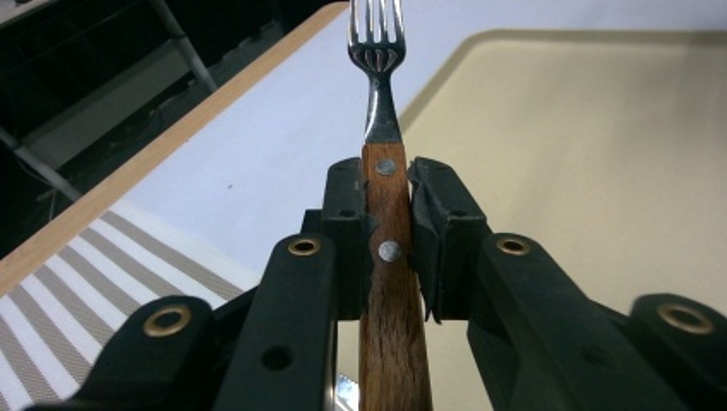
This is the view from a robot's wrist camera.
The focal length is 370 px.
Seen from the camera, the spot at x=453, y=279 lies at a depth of 0.082m.
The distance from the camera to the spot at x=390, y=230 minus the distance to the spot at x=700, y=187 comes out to -0.117m.
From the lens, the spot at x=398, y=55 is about 0.134m away.
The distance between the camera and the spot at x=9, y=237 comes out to 1.339m.
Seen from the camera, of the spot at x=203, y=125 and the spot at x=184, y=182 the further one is the spot at x=203, y=125.
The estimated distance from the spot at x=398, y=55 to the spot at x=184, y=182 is 0.296m.
